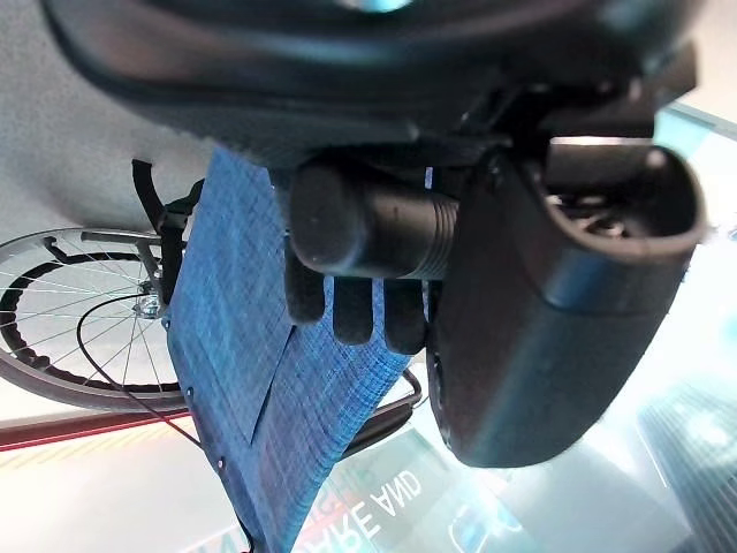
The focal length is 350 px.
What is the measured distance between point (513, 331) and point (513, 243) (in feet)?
0.04

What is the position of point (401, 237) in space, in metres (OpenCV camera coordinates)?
(0.003, -0.009, 0.071)

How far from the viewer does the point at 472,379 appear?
0.06 meters

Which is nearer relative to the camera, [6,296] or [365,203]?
[365,203]

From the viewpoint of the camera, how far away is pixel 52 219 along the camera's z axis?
24.27 inches

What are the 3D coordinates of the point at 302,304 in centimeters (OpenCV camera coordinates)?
(-3.2, 0.8, 13.0)

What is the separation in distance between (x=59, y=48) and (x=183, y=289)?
0.48 m

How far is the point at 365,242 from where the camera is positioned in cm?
6.7

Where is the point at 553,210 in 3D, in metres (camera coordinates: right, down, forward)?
(0.021, -0.009, 0.044)

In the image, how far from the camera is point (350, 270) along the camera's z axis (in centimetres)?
7.2

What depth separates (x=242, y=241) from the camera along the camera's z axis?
340mm

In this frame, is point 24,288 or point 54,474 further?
point 54,474

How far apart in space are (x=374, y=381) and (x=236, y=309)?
205 mm

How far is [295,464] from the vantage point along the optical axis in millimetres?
264

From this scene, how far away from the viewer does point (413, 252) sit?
0.07m

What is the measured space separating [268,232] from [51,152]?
538mm

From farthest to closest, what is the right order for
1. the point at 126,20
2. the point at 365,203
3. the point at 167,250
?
1. the point at 167,250
2. the point at 365,203
3. the point at 126,20

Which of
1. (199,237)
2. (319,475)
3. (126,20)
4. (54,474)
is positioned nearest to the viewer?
(126,20)

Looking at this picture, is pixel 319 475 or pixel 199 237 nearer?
pixel 319 475

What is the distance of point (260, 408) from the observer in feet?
1.01

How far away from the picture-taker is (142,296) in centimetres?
71.4

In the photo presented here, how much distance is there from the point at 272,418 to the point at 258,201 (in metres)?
0.19

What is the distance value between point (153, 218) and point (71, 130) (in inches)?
6.83
